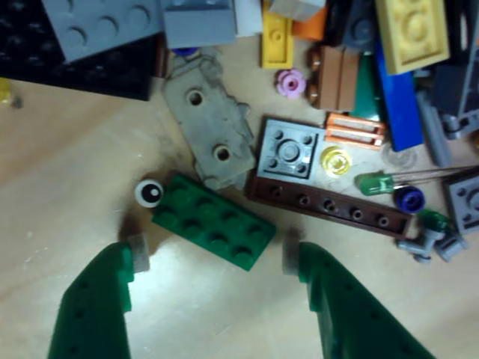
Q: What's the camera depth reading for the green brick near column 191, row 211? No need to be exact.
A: ~8 cm
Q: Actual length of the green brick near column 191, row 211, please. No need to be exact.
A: ~4 cm
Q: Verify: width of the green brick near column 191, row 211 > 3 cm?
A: no
